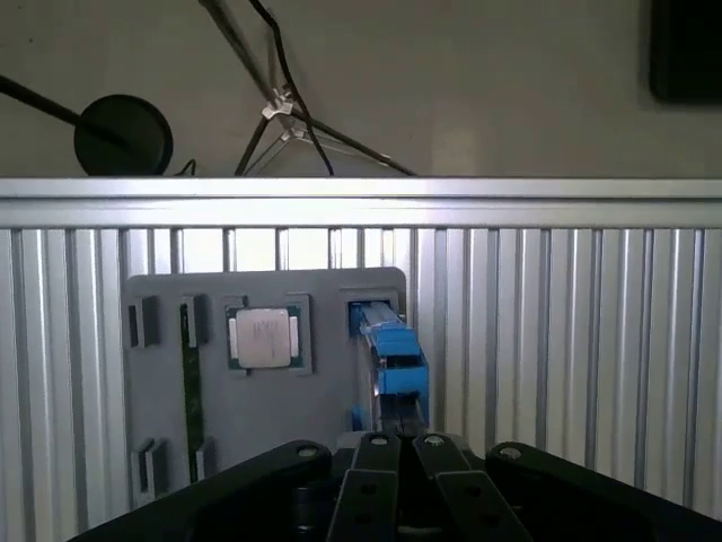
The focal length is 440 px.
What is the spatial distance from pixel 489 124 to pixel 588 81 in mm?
289

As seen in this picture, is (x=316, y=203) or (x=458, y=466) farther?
(x=316, y=203)

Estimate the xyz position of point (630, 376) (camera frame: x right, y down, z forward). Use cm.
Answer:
(20.9, 8.1, 34.3)

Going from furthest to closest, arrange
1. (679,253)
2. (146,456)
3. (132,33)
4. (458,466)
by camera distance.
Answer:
1. (132,33)
2. (679,253)
3. (146,456)
4. (458,466)

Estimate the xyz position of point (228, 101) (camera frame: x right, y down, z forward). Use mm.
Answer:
(-353, -451, 1150)

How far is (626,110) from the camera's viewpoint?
3.819 ft

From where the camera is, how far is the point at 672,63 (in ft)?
3.670

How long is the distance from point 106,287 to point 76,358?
6.1cm

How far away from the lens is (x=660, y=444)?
346 millimetres

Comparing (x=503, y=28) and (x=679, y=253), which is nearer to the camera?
(x=679, y=253)

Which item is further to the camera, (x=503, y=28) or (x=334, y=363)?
(x=503, y=28)

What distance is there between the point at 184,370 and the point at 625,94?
1.306 m

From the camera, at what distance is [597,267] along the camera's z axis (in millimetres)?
340

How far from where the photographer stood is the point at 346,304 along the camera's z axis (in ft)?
1.051

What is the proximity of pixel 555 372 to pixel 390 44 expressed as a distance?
1038mm

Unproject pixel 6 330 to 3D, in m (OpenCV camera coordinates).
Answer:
(-0.273, 0.043, 0.334)

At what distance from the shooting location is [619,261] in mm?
340

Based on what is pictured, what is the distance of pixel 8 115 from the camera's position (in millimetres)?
1162

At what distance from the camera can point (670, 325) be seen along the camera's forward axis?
1.129 ft

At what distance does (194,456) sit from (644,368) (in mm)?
349

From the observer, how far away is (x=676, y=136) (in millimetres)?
1169

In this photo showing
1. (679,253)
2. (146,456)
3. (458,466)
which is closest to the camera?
(458,466)

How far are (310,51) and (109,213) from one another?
3.139 ft
